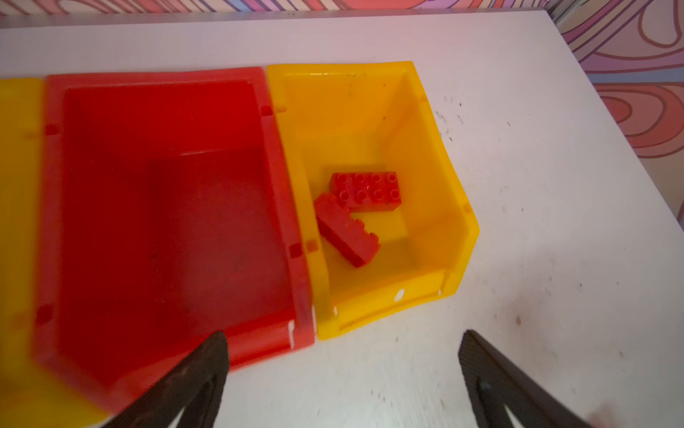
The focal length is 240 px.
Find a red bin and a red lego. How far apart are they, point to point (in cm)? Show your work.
Red bin: at (172, 257), depth ≈ 18.9 cm
Red lego: at (340, 229), depth ≈ 19.1 cm
Difference across the image ≈ 13.5 cm
Depth difference = 19.1 − 18.9 = 0.2 cm
Total distance = √(difference across the image² + depth difference²) = √(13.5² + 0.2²) = 13.5 cm
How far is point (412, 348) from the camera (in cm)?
21.2
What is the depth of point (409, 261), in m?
0.229
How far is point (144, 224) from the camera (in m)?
0.191
